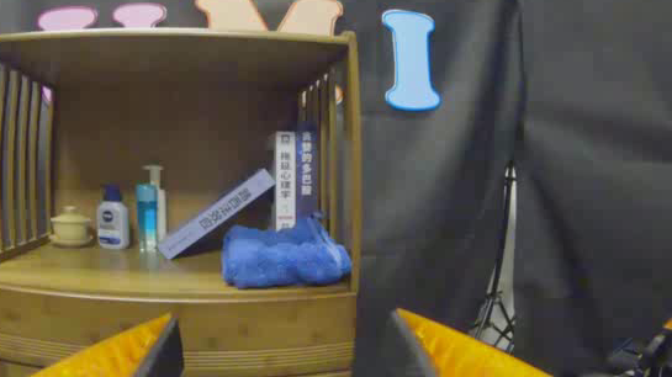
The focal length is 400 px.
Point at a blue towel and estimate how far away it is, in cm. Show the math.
Position in the image: (285, 256)
Edges: (223, 255), (346, 250)
Apparent span = √((346 - 223)² + (255 - 250)²) = 123 px
Physical span ≈ 16.0 cm
Depth = focal length · physical span / apparent span = 400 · 16.0 / 123 = 52.0 cm
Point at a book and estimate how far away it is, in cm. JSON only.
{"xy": [213, 216], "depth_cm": 66.8}
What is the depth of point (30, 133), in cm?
65.4
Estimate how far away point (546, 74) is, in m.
0.975
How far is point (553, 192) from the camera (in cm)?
94.1
